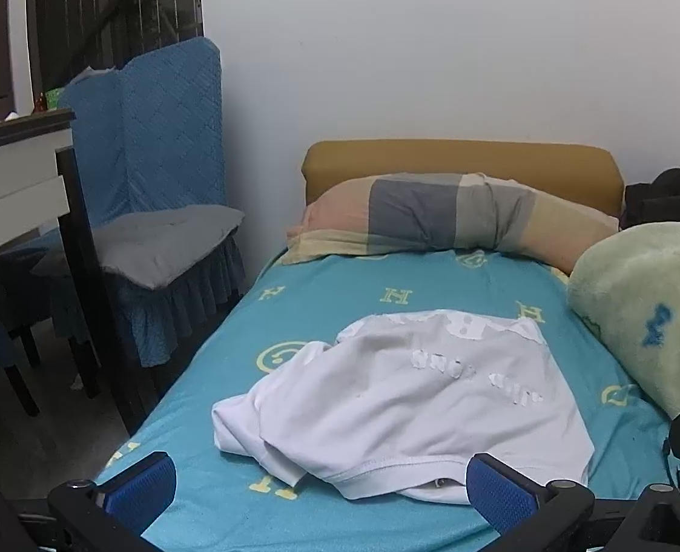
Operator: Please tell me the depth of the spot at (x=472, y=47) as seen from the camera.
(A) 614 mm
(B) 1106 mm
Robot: B
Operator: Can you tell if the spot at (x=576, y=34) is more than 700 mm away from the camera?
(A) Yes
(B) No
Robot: A
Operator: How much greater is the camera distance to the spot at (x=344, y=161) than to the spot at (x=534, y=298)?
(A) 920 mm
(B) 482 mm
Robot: B
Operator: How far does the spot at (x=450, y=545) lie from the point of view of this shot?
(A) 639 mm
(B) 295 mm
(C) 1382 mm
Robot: B
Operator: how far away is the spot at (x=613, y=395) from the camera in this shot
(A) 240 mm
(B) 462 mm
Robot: B
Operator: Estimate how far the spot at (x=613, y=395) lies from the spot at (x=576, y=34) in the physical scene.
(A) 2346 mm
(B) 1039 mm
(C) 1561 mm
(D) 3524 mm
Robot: B
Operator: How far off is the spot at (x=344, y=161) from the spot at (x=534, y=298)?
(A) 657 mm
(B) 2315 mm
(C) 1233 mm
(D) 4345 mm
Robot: A
